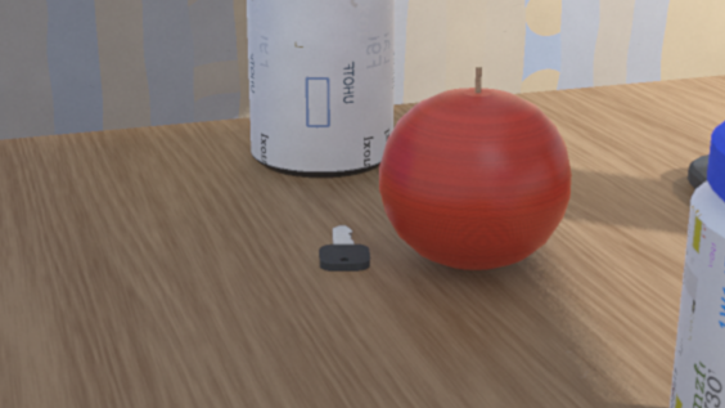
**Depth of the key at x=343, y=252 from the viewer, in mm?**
473

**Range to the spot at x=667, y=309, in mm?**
432

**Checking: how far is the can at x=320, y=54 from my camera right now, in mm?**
546

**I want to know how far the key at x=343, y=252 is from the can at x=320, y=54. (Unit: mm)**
117

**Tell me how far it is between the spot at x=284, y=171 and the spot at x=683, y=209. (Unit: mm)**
193

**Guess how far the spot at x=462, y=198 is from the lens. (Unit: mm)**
427

